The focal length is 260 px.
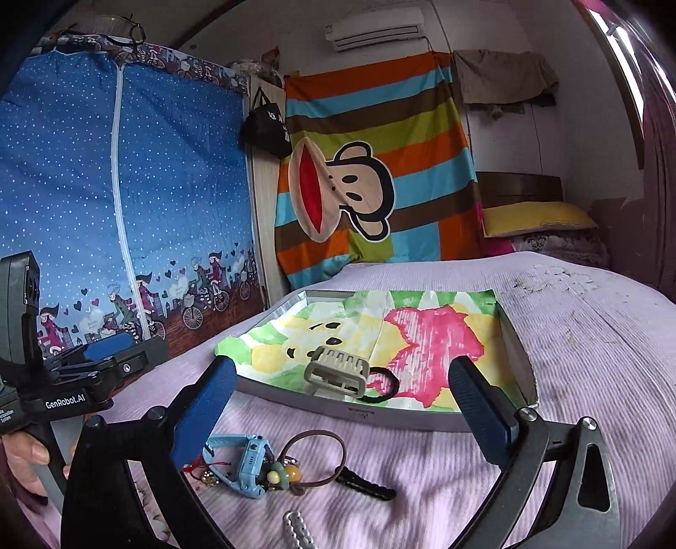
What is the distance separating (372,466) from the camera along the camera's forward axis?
18.0 cm

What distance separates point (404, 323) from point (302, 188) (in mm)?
1335

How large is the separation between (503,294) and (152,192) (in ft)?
3.594

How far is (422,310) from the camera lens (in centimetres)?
39.6

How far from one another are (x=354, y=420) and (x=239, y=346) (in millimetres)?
179

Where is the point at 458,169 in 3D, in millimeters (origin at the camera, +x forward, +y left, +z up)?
(1306, -701, 675)

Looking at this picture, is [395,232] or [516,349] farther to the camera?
[395,232]

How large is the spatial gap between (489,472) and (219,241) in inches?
45.94

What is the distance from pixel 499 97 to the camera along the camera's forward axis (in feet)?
3.696

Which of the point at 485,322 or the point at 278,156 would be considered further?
the point at 278,156

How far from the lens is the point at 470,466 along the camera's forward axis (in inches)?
5.97

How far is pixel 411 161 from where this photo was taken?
1.471 m

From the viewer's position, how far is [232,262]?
1.121m

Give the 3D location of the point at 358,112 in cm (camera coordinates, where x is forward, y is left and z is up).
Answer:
(149.1, -12.7, 118.1)

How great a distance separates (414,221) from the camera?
1471mm

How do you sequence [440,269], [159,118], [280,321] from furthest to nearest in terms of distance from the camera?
[159,118] > [440,269] > [280,321]

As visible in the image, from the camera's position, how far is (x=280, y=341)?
0.368 metres

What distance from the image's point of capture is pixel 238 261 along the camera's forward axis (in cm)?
115.8

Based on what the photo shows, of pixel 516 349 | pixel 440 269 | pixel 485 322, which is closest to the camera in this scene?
pixel 516 349

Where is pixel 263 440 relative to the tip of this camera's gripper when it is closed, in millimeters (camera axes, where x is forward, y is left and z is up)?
(49, 63, -90)

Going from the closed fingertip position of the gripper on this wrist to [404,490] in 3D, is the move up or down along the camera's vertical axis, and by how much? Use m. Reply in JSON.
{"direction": "down", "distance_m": 0.118}

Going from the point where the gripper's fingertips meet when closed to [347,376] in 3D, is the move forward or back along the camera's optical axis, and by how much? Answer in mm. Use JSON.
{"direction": "forward", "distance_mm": 99}

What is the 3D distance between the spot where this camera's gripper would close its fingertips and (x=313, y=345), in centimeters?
23.6

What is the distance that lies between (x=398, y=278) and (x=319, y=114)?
1552 millimetres

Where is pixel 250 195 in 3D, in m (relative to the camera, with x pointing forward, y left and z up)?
(1.280, 0.478, 0.478)

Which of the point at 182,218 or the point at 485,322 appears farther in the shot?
the point at 182,218

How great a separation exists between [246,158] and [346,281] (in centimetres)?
106.4
